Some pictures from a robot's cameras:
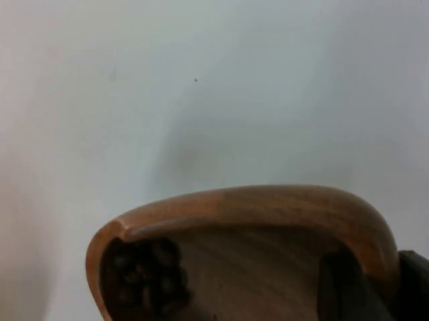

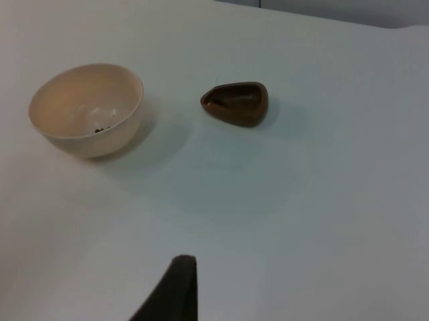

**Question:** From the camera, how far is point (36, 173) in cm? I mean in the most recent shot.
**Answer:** 54.0 cm

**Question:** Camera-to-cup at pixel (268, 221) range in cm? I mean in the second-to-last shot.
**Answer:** 10.7 cm

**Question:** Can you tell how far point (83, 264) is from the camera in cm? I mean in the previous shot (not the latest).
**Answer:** 22.1 cm

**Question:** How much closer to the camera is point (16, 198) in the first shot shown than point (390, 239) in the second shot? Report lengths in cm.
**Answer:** 20.2 cm

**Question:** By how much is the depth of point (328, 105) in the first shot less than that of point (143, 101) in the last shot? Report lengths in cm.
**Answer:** 40.9 cm

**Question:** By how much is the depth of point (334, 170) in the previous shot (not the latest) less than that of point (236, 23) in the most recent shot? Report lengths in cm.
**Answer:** 53.1 cm

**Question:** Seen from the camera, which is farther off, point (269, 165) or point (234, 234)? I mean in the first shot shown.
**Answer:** point (269, 165)

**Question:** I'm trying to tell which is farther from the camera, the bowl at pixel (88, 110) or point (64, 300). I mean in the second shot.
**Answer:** the bowl at pixel (88, 110)

